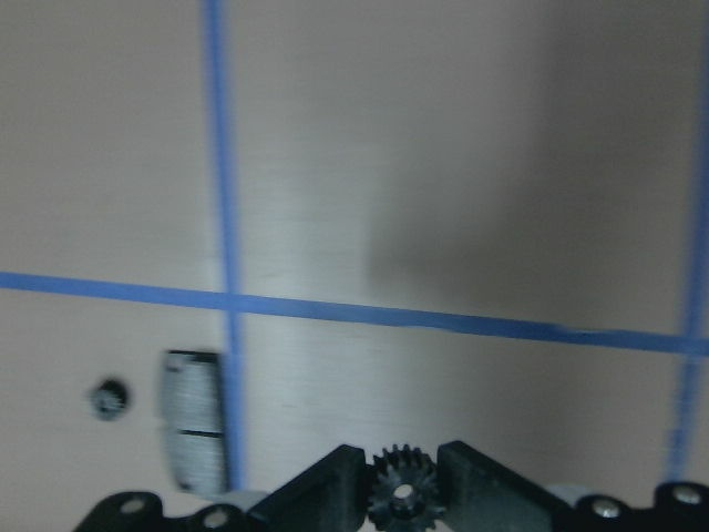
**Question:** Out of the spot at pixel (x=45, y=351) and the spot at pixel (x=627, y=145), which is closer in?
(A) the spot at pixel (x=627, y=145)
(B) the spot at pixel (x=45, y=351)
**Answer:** A

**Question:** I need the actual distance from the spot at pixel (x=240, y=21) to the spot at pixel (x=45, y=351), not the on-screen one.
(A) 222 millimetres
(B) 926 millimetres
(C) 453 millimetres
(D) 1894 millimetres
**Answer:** A

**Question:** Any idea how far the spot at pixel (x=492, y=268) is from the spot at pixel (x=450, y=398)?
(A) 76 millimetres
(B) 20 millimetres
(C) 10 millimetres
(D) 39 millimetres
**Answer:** A

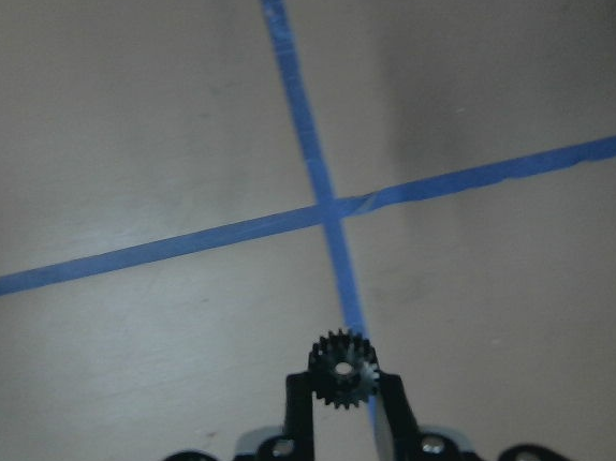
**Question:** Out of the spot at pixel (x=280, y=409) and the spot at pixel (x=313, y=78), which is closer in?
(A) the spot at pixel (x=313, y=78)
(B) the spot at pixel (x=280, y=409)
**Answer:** A

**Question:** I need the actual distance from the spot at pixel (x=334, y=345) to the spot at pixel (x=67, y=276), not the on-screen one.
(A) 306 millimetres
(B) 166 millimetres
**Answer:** B

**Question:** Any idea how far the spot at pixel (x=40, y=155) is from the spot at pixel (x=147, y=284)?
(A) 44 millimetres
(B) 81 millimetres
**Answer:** B

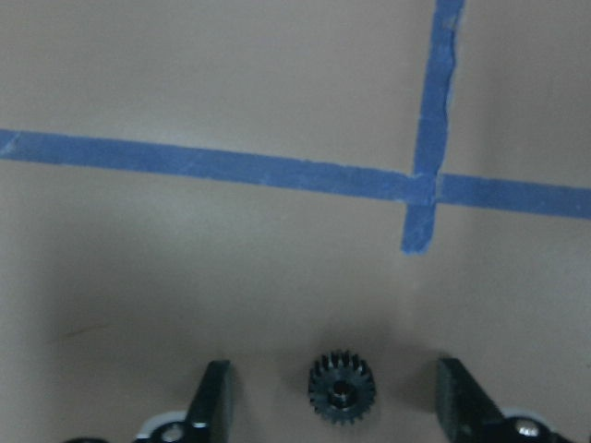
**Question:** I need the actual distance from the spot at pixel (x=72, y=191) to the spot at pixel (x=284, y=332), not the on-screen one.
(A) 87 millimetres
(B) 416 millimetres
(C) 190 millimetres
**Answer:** A

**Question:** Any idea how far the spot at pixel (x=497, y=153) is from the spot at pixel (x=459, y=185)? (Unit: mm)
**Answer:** 16 millimetres

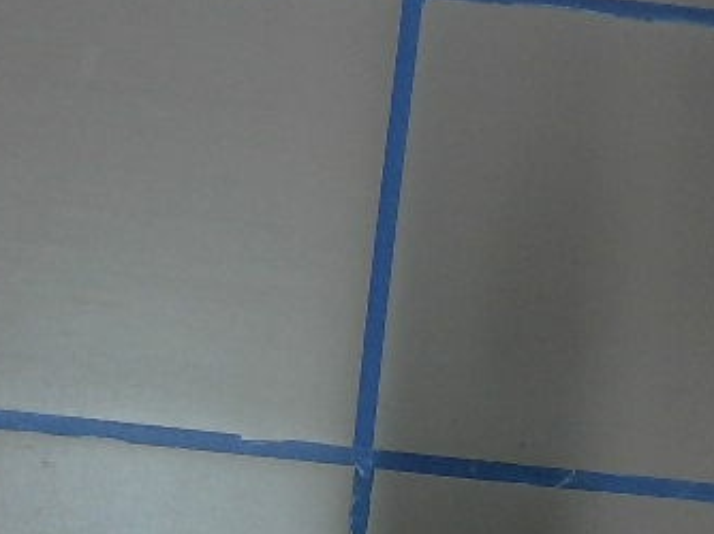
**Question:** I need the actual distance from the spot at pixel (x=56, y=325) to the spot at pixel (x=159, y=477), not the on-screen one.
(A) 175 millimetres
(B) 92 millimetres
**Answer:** B

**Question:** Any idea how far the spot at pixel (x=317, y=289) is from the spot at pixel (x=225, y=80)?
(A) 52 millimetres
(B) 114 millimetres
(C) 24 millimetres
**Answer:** B

